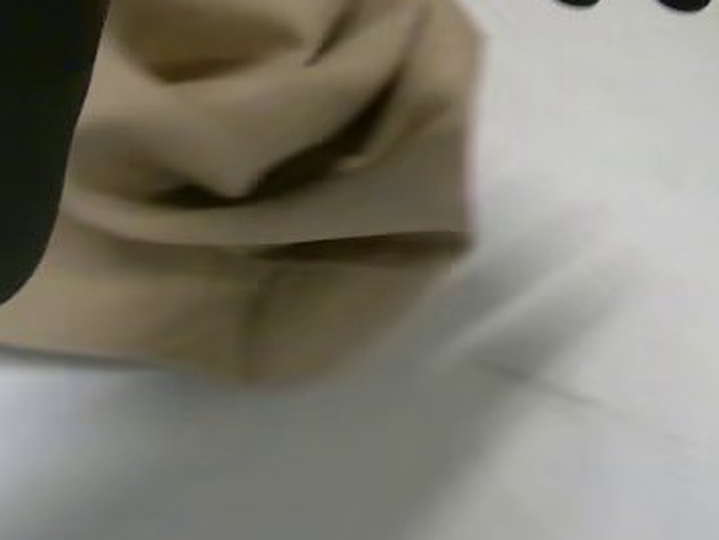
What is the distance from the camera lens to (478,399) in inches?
9.09

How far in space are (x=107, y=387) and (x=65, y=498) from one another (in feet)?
0.09

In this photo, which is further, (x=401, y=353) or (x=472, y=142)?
(x=472, y=142)

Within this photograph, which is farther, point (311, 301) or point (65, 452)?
point (311, 301)

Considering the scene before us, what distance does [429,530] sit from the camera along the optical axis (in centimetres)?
19.8

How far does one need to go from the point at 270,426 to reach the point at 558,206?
0.525 ft

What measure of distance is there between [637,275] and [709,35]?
0.29m

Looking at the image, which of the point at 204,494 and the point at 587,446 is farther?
the point at 587,446

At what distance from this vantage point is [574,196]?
31.6cm

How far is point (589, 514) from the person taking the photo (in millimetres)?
220

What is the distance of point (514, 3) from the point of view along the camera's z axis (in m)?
0.41

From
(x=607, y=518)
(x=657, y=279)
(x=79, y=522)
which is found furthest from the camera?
(x=657, y=279)

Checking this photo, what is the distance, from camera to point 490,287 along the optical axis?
26.3cm

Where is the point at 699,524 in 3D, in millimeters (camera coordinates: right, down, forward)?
(104, 78, 235)

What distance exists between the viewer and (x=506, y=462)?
0.723ft

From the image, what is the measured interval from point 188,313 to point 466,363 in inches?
3.25

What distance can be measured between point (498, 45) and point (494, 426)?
8.30 inches

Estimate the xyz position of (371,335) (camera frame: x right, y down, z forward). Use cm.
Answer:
(0.4, 1.9, 23.1)

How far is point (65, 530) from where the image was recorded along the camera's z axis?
0.550 ft

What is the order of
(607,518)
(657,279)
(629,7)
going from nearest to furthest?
1. (607,518)
2. (657,279)
3. (629,7)

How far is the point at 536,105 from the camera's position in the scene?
0.35 meters

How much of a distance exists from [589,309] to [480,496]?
0.09 meters

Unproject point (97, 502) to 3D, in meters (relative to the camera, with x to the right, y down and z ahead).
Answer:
(-0.054, 0.049, 0.173)
